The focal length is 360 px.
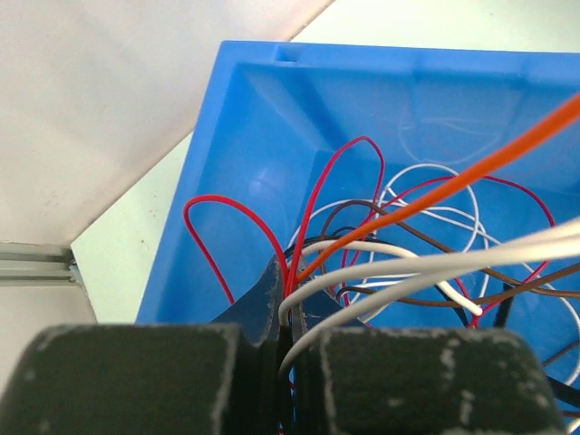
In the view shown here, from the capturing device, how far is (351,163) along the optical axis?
0.789 ft

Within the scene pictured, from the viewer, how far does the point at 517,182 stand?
20.2 centimetres

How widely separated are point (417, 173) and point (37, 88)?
24.5 centimetres

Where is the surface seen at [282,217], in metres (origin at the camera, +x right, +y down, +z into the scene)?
(-0.006, 0.002, 0.227)

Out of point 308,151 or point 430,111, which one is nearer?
point 430,111

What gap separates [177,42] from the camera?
0.244 meters

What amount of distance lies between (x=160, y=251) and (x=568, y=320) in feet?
0.678

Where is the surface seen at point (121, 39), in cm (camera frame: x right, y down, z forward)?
(-10.8, -11.1, 22.2)

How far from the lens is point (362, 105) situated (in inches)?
6.57

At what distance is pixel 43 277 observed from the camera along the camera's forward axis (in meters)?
0.338

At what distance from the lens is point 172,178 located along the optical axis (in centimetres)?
30.2

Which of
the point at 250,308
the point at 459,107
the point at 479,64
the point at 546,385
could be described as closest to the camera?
the point at 546,385

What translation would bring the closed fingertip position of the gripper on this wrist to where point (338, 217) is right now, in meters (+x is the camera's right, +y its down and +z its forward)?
(0.034, -0.017, 0.089)

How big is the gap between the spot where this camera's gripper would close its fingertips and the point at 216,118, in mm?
67

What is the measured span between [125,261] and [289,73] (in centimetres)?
23.6

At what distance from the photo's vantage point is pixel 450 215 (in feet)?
0.695

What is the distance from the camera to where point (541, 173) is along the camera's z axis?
18.4 centimetres

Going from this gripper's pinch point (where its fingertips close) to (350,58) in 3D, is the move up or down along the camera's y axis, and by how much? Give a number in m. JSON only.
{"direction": "up", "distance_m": 0.079}

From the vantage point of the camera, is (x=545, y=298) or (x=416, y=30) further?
(x=416, y=30)

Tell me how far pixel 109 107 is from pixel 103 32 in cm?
5.8

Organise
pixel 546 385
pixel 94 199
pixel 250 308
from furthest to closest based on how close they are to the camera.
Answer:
pixel 94 199 > pixel 250 308 > pixel 546 385

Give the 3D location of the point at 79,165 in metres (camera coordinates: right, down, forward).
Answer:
(-0.173, -0.040, 0.284)

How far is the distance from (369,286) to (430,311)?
1.53 inches

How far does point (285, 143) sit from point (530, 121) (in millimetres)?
120

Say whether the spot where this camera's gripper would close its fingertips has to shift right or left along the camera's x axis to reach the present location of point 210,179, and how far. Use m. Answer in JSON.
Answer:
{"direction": "left", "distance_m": 0.033}

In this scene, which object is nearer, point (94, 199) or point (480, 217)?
point (480, 217)

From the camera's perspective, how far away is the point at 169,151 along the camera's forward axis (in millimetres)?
324
